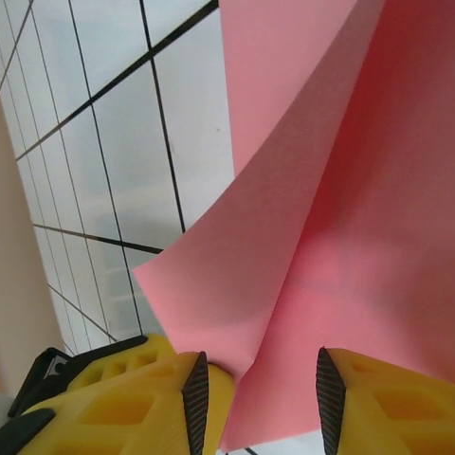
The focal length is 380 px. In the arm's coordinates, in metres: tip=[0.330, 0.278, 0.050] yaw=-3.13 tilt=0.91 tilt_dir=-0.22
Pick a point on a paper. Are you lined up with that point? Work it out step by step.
Paper: at (391, 279)
Going straight down, the gripper lands at: (356, 320)
Gap right in the picture ≈ 0.010 m
Gap up in the picture ≈ 0.018 m
Picture right, in the arm's axes = (cos(yaw), sin(yaw)) = (cos(-3.13), sin(-3.13)) = (-1.000, -0.012)
Picture up, in the arm's axes = (-sin(yaw), cos(yaw)) = (0.012, -1.000)
Move = gap right * picture right + gap up * picture up = 0.010 * (-1.000, -0.012) + 0.018 * (0.012, -1.000) = (-0.010, -0.018) m
Goal = tip + move = (0.330, 0.278) + (-0.010, -0.018) = (0.320, 0.260) m
Length of the move = sqrt((-0.010)^2 + (-0.018)^2) = 0.021 m
Lined up (within 0.02 m)? 0.021 >= 0.02, so no
